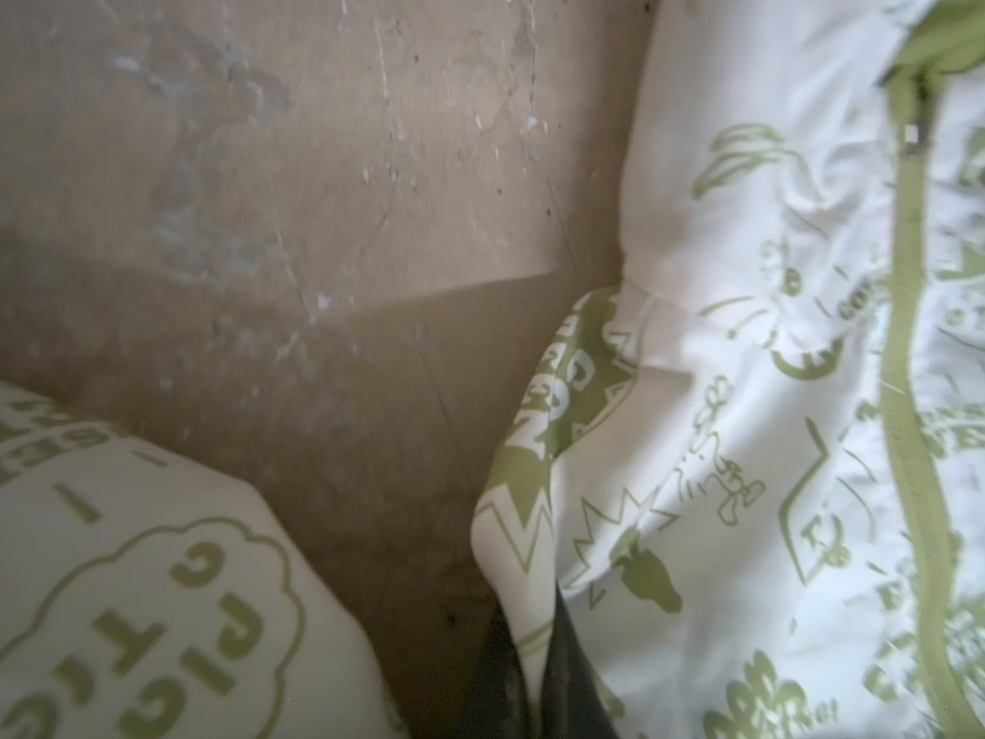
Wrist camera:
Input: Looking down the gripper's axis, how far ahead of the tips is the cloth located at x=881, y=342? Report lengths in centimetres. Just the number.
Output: 5.8
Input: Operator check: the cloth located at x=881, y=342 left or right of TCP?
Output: right
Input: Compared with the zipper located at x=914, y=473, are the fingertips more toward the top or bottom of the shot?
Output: Bottom.
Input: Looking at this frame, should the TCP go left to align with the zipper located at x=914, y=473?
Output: No.
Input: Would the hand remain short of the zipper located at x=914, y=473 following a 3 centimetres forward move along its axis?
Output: Yes.
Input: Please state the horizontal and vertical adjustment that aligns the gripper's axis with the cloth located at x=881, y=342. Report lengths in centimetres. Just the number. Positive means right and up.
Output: 11.3, 3.4
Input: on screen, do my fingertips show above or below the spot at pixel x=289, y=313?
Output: Below.
